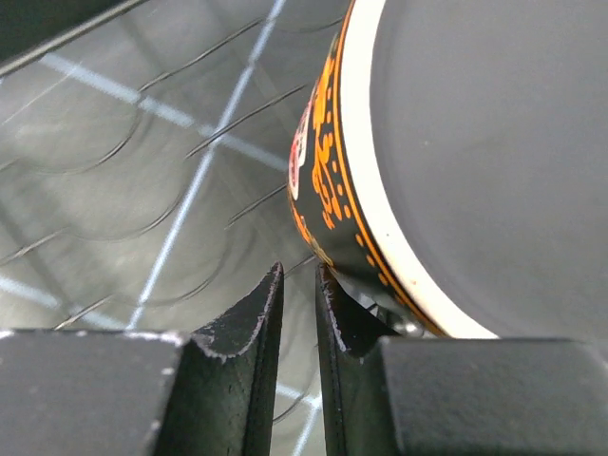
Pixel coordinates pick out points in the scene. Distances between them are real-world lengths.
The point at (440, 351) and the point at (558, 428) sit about 0.010 m from each other.
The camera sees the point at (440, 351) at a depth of 0.034 m.
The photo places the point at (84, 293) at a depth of 0.180 m.
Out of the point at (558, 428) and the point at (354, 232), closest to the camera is the point at (558, 428).
